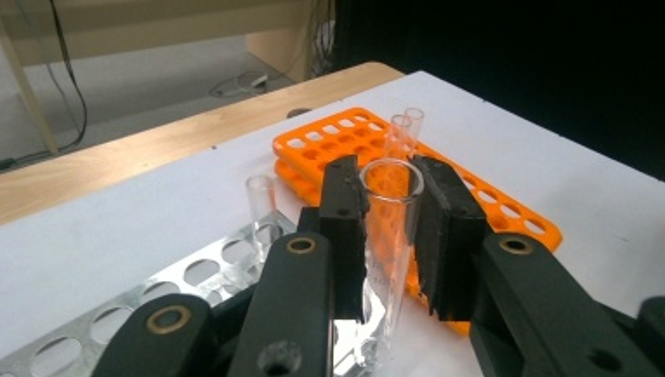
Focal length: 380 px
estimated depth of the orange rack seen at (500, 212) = 31 cm
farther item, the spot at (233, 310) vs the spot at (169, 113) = the spot at (169, 113)
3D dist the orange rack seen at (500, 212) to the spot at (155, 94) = 186 cm
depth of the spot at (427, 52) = 132 cm
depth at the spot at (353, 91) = 60 cm
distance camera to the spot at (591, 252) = 35 cm
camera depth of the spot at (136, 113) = 168 cm
